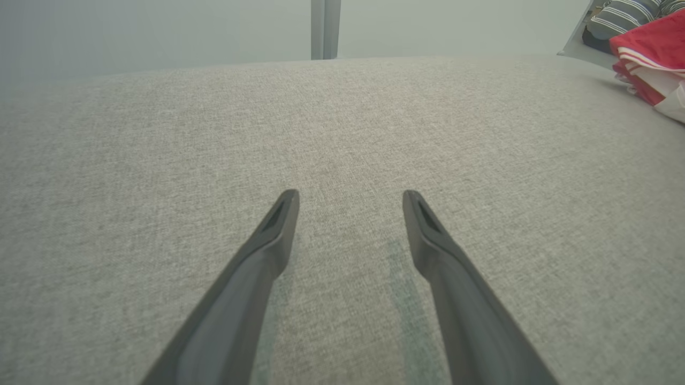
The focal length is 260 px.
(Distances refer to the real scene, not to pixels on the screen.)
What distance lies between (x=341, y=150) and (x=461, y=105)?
122 mm

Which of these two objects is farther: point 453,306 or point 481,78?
point 481,78

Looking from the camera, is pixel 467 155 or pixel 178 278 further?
pixel 467 155

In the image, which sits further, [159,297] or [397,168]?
[397,168]

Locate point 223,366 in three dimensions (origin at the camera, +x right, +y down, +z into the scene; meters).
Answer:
(-0.025, 0.039, 0.055)

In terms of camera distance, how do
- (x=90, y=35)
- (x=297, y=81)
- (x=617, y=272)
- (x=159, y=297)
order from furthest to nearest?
(x=90, y=35) → (x=297, y=81) → (x=617, y=272) → (x=159, y=297)

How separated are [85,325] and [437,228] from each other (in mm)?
123

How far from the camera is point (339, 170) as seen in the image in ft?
0.472

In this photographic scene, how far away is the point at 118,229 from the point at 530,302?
0.174 meters

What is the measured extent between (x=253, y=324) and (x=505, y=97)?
27.6 centimetres

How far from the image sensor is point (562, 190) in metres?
0.154

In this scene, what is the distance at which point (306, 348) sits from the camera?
8.7 cm

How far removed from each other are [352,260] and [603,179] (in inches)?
7.30

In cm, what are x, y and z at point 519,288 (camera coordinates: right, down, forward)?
(7.4, 4.3, 10.8)

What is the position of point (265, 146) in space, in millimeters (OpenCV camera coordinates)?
(-45, -23, 153)

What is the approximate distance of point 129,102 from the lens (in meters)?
0.175

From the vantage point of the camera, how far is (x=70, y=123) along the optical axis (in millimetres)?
155

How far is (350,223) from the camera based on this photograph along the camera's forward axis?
12.1cm

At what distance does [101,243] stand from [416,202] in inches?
5.02

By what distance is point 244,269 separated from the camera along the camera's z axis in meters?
0.072

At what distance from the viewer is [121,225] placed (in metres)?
0.109

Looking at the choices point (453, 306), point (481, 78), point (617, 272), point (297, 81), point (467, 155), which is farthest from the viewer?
point (481, 78)

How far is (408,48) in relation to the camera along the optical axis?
700 mm
